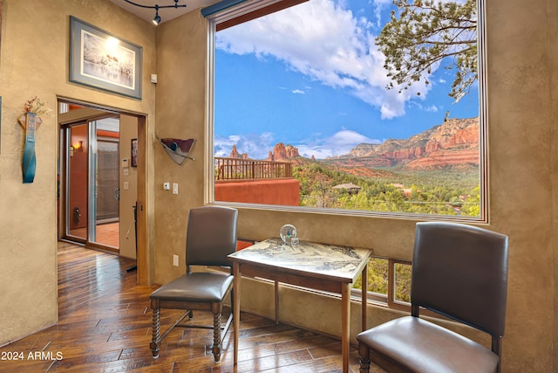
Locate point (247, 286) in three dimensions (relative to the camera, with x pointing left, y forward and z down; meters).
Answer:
(0.32, 2.70, 0.99)

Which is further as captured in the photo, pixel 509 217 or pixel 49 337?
pixel 49 337

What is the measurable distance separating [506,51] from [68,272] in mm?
5145

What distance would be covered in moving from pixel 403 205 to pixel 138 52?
10.6 feet

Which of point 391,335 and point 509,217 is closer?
point 391,335

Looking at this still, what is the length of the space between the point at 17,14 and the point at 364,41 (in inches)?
114

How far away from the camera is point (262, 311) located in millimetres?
2604

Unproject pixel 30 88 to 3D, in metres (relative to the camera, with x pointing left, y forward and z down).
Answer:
(2.06, 2.25, -0.81)

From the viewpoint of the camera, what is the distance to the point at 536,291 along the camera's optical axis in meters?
1.64

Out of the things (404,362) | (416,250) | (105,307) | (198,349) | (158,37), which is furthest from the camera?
(158,37)

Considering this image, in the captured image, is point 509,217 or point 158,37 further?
point 158,37

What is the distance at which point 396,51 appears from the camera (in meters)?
2.28

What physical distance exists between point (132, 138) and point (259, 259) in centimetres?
359

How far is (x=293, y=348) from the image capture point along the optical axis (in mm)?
2115

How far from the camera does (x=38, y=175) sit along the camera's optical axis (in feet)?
7.66

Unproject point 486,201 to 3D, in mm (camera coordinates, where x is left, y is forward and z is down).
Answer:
(-1366, 1786, 97)

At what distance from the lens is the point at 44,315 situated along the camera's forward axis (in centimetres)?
238

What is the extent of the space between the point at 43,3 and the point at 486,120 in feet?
11.7

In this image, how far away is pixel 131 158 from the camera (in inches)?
172

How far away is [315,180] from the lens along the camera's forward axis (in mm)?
2826

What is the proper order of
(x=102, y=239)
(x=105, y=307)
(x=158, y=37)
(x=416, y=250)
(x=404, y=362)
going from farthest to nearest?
(x=102, y=239)
(x=158, y=37)
(x=105, y=307)
(x=416, y=250)
(x=404, y=362)

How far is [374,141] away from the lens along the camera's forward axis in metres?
2.52

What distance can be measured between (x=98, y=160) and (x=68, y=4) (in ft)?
10.9
